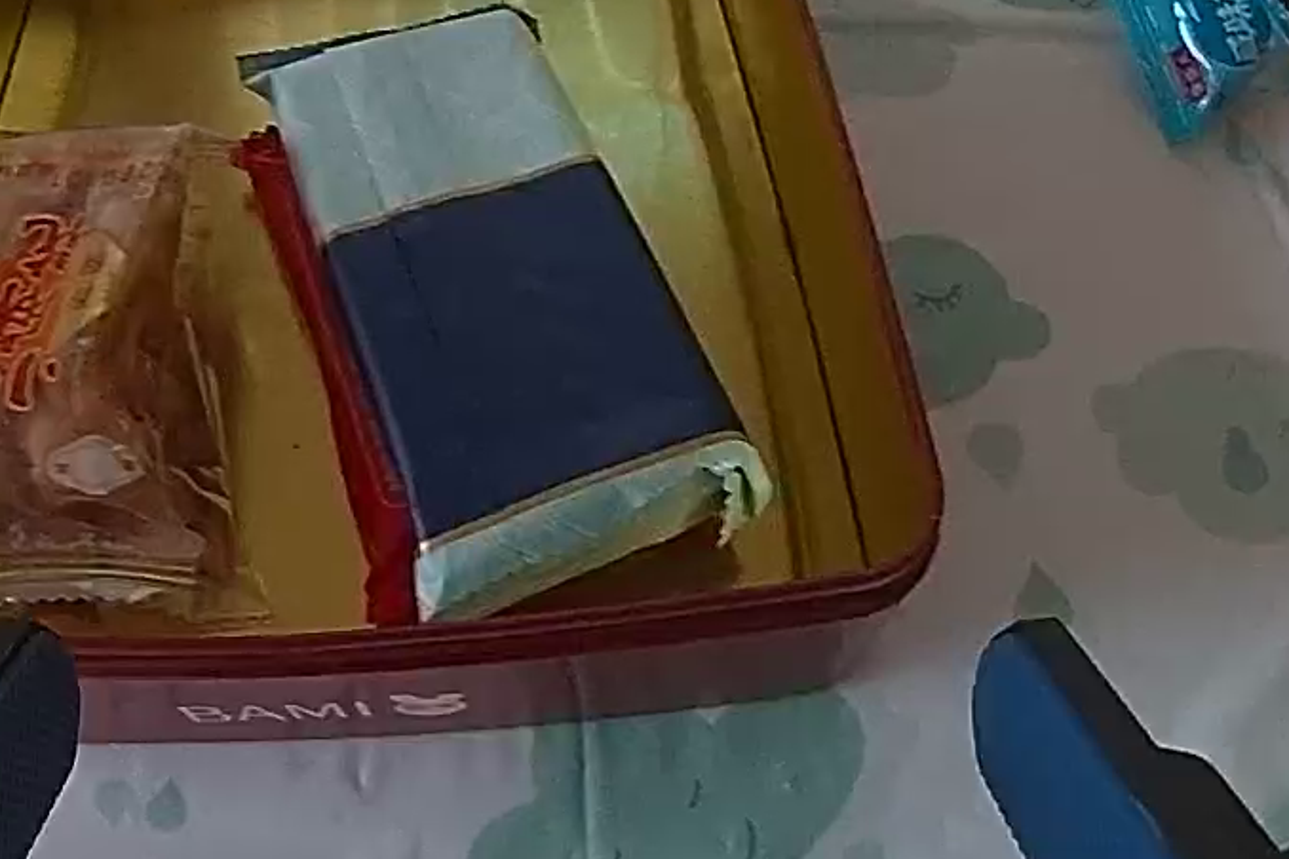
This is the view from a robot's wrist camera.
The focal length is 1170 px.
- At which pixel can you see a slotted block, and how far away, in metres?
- I don't see a slotted block.
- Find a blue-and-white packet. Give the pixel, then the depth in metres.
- column 518, row 289, 0.193 meters
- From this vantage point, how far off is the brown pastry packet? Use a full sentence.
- From where the picture was taken, the brown pastry packet is about 0.168 meters away.
